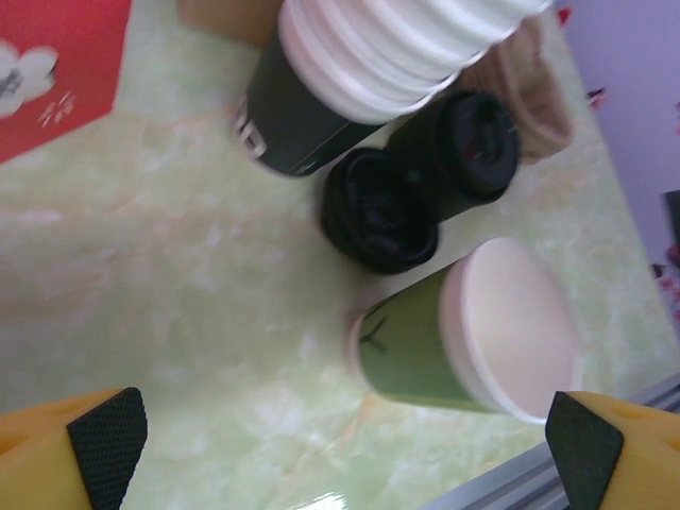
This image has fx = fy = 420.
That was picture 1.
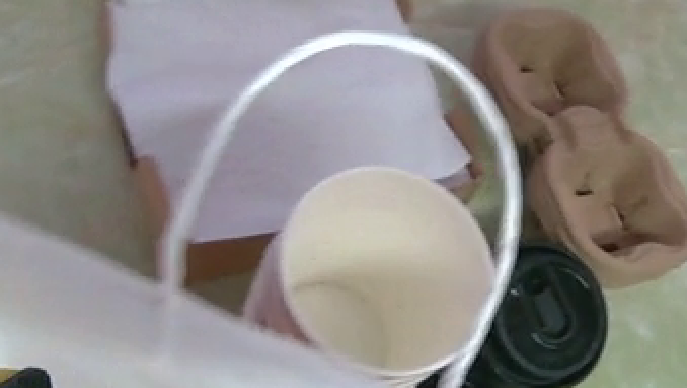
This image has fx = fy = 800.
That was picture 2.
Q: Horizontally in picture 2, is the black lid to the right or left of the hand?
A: Right
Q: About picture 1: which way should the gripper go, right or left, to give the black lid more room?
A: Left
